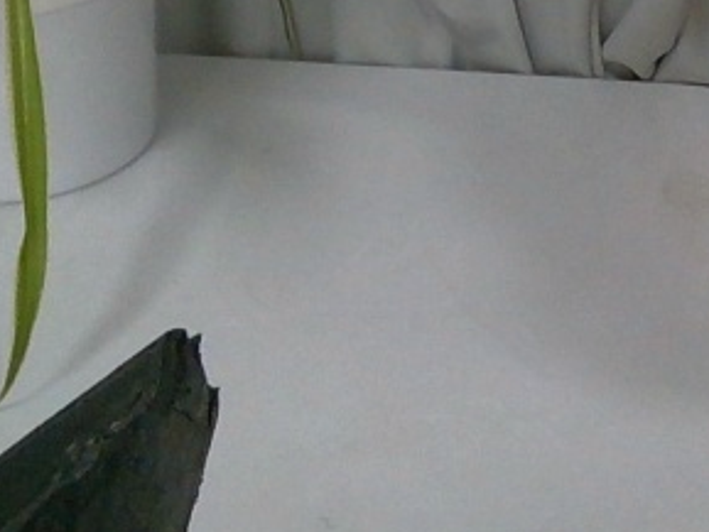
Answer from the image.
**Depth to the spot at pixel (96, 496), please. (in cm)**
8.3 cm

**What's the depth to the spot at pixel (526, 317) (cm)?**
46.3 cm

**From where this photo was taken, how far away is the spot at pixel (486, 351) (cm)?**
44.6 cm

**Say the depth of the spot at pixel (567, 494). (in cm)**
38.1 cm

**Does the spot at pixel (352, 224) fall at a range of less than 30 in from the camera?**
yes

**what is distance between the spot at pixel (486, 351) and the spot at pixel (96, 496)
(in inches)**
14.7 in

